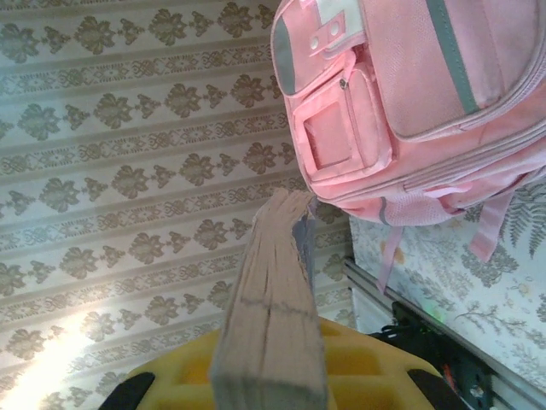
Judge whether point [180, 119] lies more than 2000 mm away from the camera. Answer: no
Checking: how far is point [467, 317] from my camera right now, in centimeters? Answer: 40.1 cm
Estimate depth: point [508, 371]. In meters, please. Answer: 0.353 m
